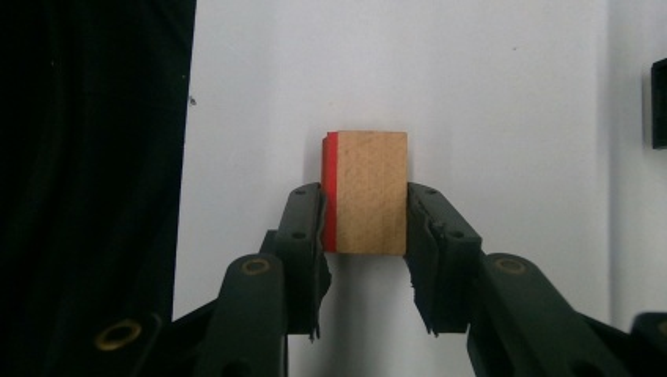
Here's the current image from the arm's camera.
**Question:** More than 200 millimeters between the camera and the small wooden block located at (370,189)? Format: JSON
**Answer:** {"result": false}

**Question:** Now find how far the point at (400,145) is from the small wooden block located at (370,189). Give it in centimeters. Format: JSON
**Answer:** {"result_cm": 1.3}

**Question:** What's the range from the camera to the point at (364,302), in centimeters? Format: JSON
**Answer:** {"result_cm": 11.3}

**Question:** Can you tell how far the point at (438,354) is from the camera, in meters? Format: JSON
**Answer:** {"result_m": 0.111}

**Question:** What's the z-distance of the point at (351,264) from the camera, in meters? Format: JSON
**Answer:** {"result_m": 0.115}

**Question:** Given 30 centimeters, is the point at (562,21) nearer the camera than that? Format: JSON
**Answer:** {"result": true}

